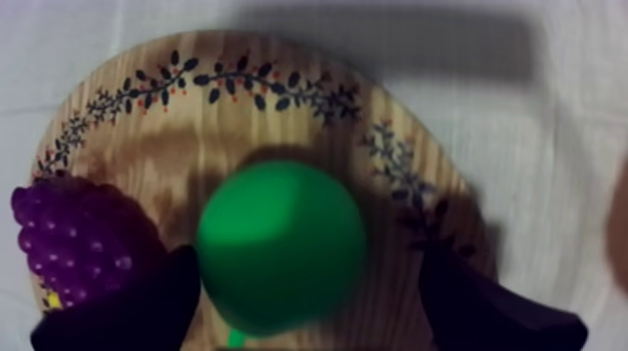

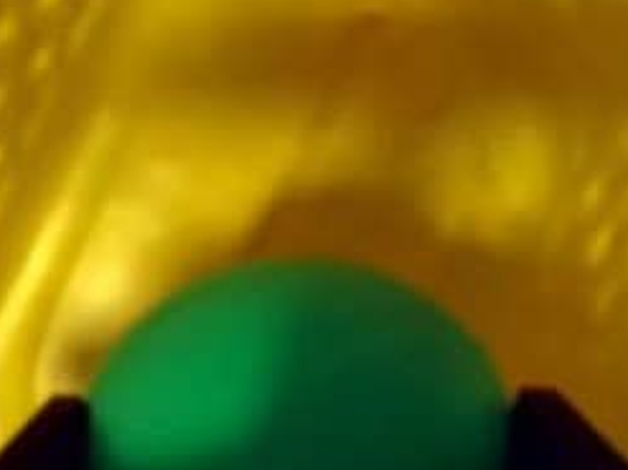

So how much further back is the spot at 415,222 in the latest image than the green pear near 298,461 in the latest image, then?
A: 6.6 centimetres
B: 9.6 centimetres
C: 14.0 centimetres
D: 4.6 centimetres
C
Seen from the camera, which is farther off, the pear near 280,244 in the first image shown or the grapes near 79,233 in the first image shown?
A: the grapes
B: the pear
A
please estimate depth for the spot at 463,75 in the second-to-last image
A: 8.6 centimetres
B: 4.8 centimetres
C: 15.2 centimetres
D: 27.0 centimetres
C
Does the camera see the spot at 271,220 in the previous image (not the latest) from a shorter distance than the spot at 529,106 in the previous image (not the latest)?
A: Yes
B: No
A
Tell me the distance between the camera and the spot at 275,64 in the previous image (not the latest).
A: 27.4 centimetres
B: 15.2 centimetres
B
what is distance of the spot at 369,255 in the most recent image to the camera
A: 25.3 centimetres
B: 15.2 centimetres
A
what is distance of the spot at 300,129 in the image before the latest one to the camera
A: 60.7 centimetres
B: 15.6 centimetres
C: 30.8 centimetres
B
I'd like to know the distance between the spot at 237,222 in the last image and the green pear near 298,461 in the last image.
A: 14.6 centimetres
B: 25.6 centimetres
A
